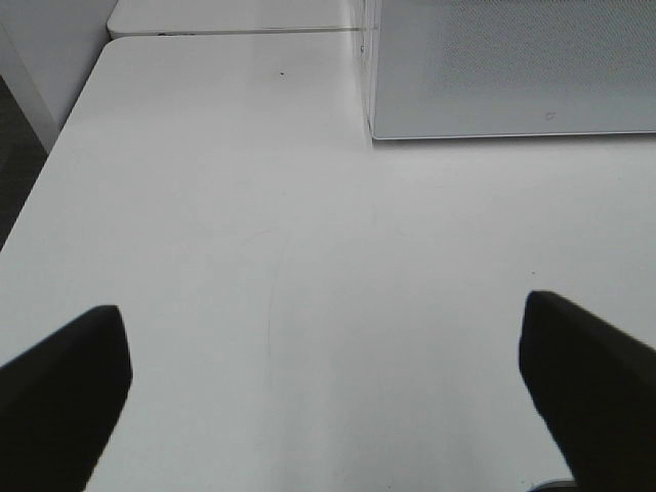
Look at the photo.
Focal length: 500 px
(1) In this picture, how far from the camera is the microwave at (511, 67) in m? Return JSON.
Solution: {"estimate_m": 0.462}
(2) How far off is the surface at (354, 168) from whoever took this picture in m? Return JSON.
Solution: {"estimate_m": 0.525}
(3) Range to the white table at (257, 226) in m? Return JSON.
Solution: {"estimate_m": 0.477}
